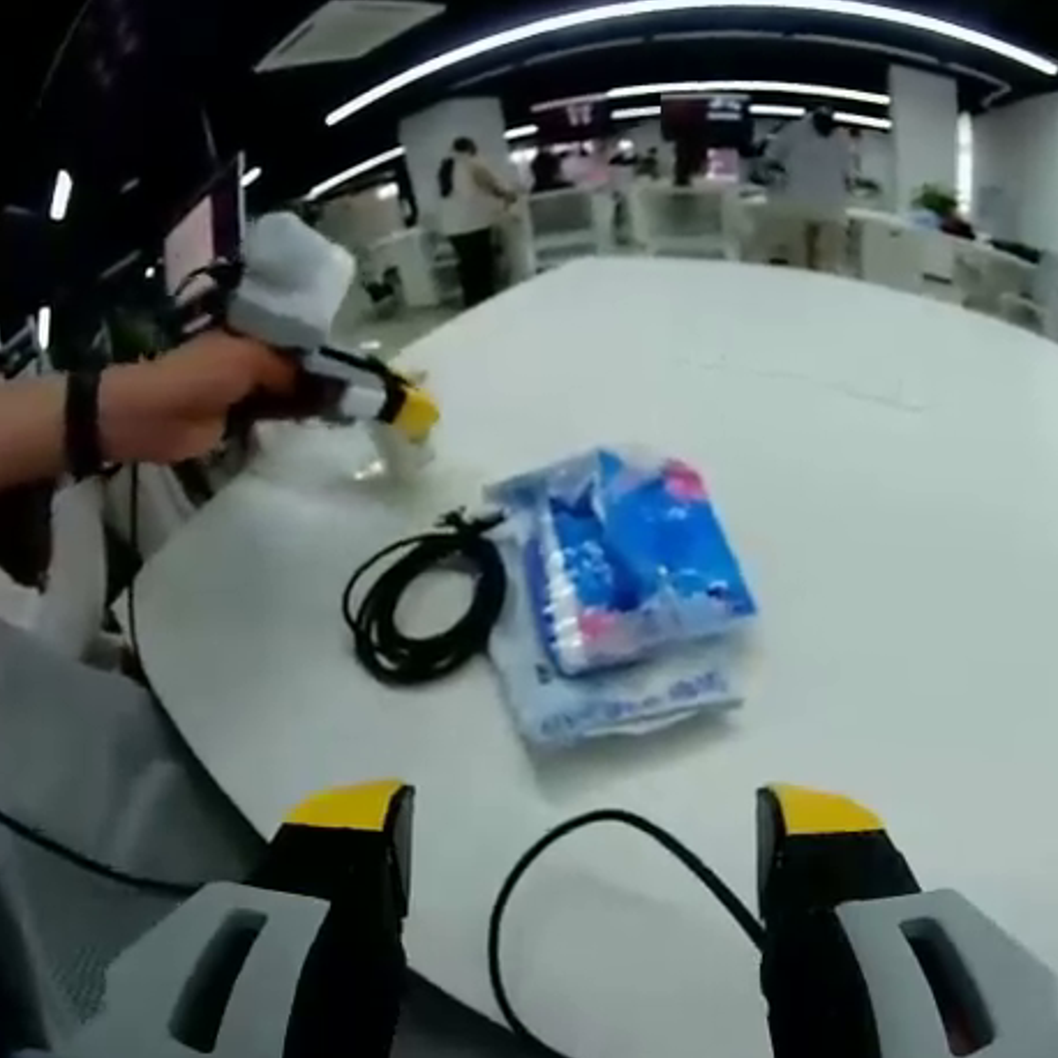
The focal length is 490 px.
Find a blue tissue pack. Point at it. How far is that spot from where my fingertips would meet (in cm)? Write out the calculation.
Where the fingertips would meet: at (611, 756), depth ≈ 12.8 cm
Blue tissue pack: at (634, 576), depth ≈ 24.3 cm
Forward = object depth − fingertip depth = 24.3 − 12.8 = 11.5 cm
Right of the fingertips ≈ 2.0 cm
Down from the fingertips ≈ -4.6 cm
Total distance = √(forward² + right² + down²) = √(11.5² + 2.0² + (-4.6)²) = 12.5 cm
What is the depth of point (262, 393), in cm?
24.2
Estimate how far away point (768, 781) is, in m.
0.195
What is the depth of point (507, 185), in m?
2.499
